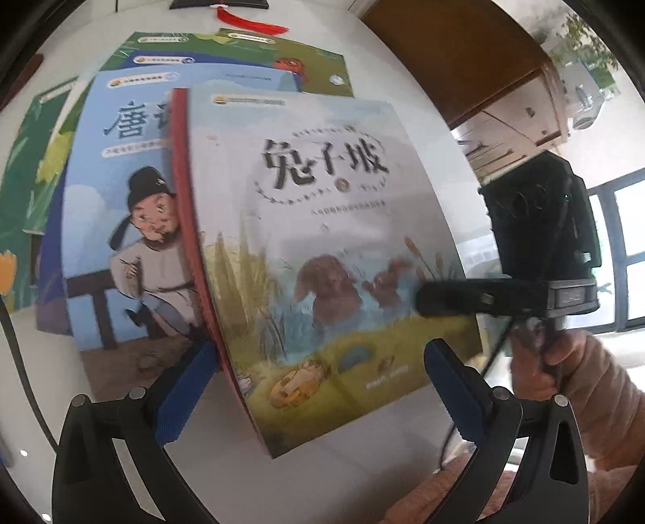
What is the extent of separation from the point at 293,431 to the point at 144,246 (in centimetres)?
12.4

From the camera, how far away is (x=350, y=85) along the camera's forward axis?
0.231 meters

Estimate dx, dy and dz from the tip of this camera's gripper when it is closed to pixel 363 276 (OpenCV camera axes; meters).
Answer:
(0.027, -0.030, 0.021)

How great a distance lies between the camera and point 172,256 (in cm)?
10.7

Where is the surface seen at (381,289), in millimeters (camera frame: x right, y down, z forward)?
(39, 13, 155)

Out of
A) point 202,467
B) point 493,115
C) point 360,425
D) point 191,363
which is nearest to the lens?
point 191,363

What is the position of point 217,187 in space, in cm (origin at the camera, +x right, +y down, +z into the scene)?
(-5.2, -4.2, 11.4)

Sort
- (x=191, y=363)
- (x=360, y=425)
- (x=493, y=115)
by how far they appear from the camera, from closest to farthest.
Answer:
(x=191, y=363)
(x=360, y=425)
(x=493, y=115)

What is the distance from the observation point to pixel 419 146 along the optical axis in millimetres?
269

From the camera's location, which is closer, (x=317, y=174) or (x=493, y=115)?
(x=317, y=174)

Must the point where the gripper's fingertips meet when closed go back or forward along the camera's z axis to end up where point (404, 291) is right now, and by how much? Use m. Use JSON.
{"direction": "forward", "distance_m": 0.030}

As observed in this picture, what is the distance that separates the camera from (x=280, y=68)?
186 mm

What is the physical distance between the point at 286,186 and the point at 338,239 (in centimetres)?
4.4

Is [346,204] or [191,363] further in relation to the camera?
[346,204]

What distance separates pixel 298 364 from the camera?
0.124m

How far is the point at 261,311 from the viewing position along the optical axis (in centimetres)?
12.0

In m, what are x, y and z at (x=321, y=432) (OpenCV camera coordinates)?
(0.000, 0.094, 0.122)

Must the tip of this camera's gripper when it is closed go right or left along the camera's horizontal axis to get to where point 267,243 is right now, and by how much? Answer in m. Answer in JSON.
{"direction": "left", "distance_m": 0.027}

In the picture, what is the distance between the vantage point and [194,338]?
11.0 cm

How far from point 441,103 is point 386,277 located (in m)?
0.388

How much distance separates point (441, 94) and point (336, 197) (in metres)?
0.374

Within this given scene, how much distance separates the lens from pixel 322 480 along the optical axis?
0.138 metres

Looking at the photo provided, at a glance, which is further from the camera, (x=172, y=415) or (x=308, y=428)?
(x=308, y=428)

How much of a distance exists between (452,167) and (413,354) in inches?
11.04

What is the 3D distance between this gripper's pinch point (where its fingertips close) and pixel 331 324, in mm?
10

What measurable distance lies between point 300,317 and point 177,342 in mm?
66

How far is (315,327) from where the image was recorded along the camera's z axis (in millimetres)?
133
